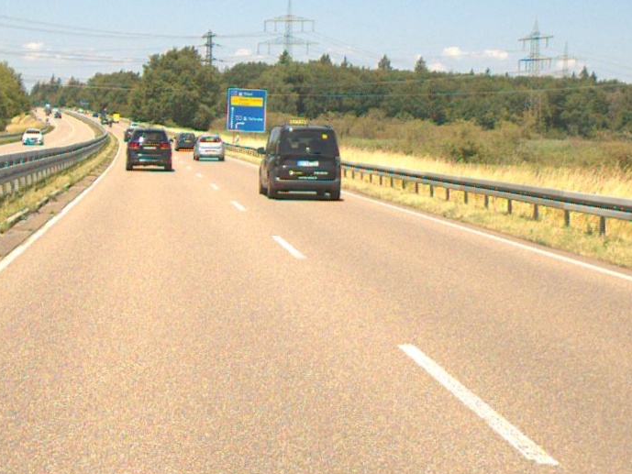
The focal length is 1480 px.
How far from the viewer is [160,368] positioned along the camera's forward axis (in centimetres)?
969

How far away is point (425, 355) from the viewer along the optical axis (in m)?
10.7

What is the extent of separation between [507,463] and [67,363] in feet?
12.0

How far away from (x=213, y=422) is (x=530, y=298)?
7302 mm

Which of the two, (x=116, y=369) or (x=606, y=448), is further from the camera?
(x=116, y=369)

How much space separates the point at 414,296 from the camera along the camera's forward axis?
14584 millimetres

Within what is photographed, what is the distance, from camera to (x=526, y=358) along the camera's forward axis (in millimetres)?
10631

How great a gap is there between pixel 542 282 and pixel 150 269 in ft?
14.3

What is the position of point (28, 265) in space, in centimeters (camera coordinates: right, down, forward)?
(-331, 31, 1692)

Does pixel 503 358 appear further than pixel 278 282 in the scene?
No

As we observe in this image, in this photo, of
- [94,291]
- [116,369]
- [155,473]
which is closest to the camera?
[155,473]

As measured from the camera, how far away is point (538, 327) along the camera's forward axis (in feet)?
41.0

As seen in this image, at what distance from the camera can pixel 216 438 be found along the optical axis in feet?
24.9

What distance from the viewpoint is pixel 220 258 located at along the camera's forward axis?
18416mm

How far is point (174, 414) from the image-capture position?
26.6ft

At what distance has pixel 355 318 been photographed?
41.7ft

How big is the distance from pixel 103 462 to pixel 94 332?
4520mm

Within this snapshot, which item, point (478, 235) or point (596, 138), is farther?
point (596, 138)

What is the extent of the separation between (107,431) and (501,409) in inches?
92.1

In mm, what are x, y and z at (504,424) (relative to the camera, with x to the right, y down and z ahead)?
(1010, 953, 8172)

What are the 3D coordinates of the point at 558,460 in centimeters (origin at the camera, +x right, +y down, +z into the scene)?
(115, 102, 732)

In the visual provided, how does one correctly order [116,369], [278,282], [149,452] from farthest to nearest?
[278,282], [116,369], [149,452]

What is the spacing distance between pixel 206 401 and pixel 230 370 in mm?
1316
